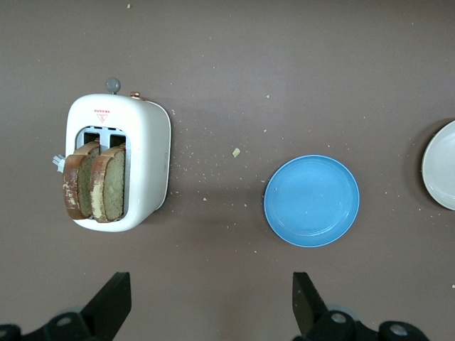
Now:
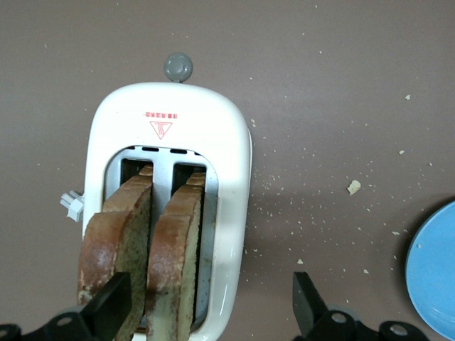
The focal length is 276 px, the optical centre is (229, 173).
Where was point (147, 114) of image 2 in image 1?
[95, 110]
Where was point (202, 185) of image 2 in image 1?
[124, 146]
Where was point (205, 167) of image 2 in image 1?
[125, 136]
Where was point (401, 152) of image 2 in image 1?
[265, 130]
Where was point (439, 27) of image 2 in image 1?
[285, 53]
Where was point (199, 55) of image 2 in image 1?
[138, 68]
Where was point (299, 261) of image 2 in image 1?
[204, 199]
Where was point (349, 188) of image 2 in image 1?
[233, 153]
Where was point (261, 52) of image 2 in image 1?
[177, 67]
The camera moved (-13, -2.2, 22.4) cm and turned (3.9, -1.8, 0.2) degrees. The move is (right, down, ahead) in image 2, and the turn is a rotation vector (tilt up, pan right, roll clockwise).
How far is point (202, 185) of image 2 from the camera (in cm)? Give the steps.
In image 1: (124, 146)
Lens distortion: small
Corrected for the turn = (124, 146) rotated by (-3.9, 1.8, -0.2) degrees = (134, 165)
Parallax in x = 134 − 202 = -68 px
Pixels from centre = 134 − 229 = -95 px
Depth = (focal length × move right − pixels from centre × move ahead) / parallax = (276 × (-13) − (-95) × 22.4) / (-68) = (-3588 − (-2128)) / (-68) = -1460 / (-68) = 21.5 cm
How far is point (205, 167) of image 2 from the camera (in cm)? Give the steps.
In image 1: (125, 136)
Lens distortion: small
Corrected for the turn = (125, 136) rotated by (-3.9, 1.8, -0.2) degrees = (135, 156)
Parallax in x = 135 − 205 = -70 px
Pixels from centre = 135 − 229 = -94 px
Depth = (focal length × move right − pixels from centre × move ahead) / parallax = (276 × (-13) − (-94) × 22.4) / (-70) = (-3588 − (-2105.6)) / (-70) = -1482.4 / (-70) = 21.2 cm
